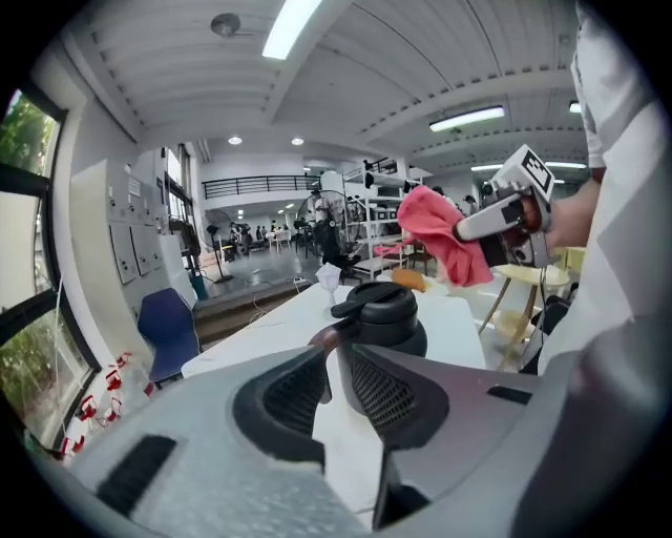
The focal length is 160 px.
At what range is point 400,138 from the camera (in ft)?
9.251

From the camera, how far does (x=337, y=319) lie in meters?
0.513

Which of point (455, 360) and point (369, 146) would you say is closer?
point (455, 360)

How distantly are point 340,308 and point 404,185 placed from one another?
363.1cm

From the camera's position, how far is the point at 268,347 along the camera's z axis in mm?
409

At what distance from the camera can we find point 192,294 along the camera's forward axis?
69.88 inches

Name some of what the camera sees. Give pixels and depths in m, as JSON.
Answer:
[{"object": "kettle", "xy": [384, 315], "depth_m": 0.168}]

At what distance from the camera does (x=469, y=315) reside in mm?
410

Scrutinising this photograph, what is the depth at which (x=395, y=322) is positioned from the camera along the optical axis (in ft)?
0.554

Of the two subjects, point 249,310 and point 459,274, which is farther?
point 249,310

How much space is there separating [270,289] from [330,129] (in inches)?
119.56

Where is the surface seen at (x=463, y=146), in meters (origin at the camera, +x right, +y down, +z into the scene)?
(3.022, -2.857, 2.590)

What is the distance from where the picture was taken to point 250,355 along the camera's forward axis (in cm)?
37.6

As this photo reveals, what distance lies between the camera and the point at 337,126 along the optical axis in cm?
236.9

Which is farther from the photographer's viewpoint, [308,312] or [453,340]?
[308,312]

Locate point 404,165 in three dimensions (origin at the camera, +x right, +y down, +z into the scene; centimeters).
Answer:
(179.8, -265.6, 354.4)

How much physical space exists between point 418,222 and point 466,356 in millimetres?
350

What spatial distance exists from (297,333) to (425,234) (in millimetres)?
442
